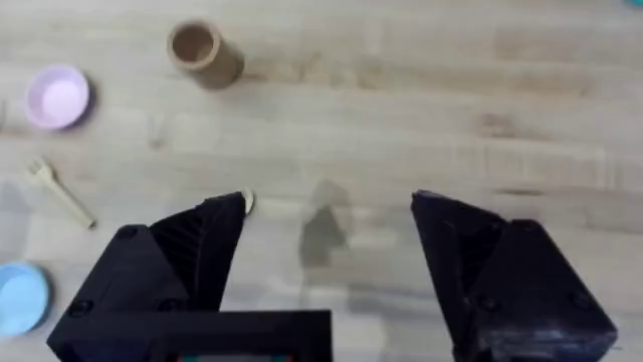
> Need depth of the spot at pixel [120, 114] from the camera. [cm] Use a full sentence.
The distance between the camera and the spot at pixel [120, 114] comes out to 44 centimeters.
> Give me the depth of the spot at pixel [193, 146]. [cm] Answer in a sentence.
The distance between the lens and the spot at pixel [193, 146] is 42 centimeters.
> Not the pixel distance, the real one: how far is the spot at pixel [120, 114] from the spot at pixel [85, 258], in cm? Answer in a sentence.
The actual distance between the spot at pixel [120, 114] and the spot at pixel [85, 258] is close to 17 centimeters.
